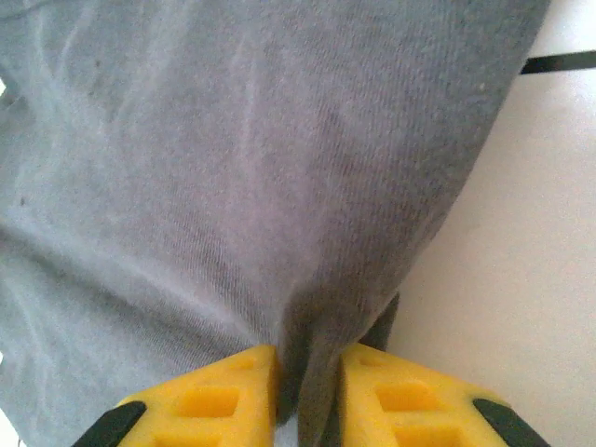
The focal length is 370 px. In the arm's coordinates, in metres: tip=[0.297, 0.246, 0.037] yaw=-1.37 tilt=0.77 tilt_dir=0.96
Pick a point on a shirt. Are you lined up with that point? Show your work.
Shirt: pixel (233, 158)
Going straight down, the gripper lands at: (305, 363)
Error right in the image ≈ -0.036 m
Error up in the image ≈ 0.060 m
Image right, in the arm's axes = (cos(yaw), sin(yaw)) = (cos(-1.37), sin(-1.37)) = (0.199, -0.980)
Image up, in the arm's axes = (-sin(yaw), cos(yaw)) = (0.980, 0.199)
Move = error right × image right + error up × image up = -0.036 × (0.199, -0.980) + 0.060 × (0.980, 0.199) = (0.052, 0.047) m
New position = tip + move = (0.297, 0.246) + (0.052, 0.047) = (0.349, 0.293) m
Distance to move = √(0.052² + 0.047²) = 0.070 m
Lined up (within 0.02 m)? 0.070 ≥ 0.02, so no
